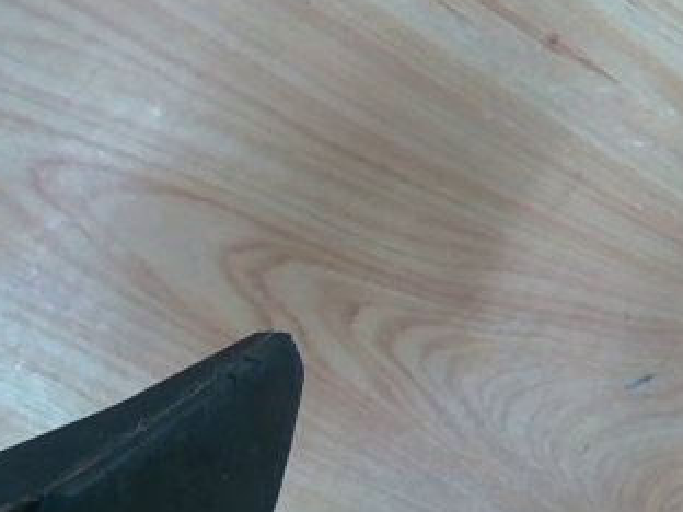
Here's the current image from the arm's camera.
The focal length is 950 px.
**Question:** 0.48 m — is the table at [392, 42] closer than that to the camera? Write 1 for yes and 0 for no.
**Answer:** 1

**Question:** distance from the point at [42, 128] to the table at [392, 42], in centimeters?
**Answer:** 7.7 cm

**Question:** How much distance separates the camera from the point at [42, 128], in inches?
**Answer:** 8.6 in

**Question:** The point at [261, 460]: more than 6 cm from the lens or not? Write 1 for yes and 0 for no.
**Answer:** 1

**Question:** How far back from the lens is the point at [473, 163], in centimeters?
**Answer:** 22.7 cm

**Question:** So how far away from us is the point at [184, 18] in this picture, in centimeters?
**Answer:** 21.9 cm

